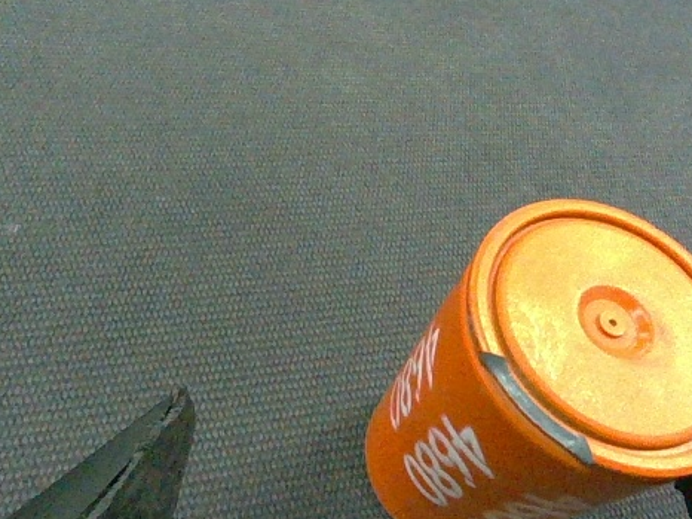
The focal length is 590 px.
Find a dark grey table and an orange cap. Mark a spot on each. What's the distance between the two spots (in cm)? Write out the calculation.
Dark grey table: pixel (177, 127), depth ≈ 20.6 cm
Orange cap: pixel (554, 378), depth ≈ 7.9 cm
Difference across the image ≈ 11.2 cm
Depth difference = 20.6 - 7.9 = 12.7 cm
Straight-line distance = sqrt(difference across the image^2 + depth difference^2) = sqrt(11.2^2 + 12.7^2) = 16.9 cm
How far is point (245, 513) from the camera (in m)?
0.14
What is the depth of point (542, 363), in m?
0.08
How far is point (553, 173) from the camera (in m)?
0.23
